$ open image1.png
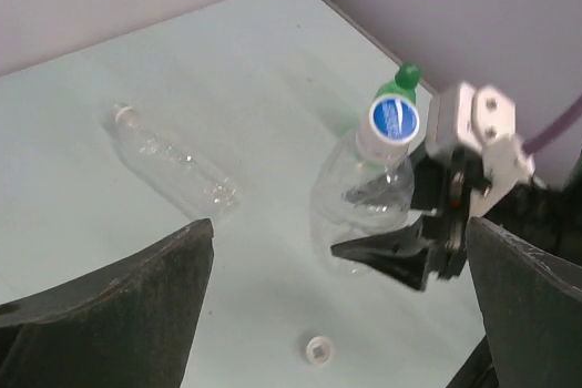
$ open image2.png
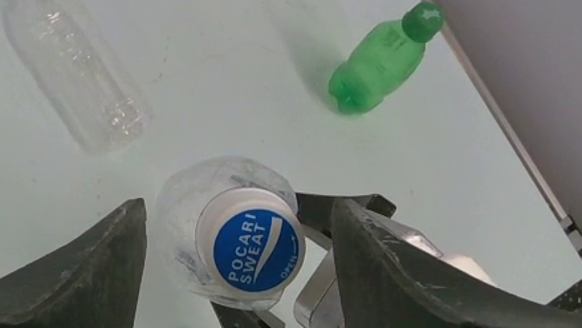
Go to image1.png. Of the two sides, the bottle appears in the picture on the left.
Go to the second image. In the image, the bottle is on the right.
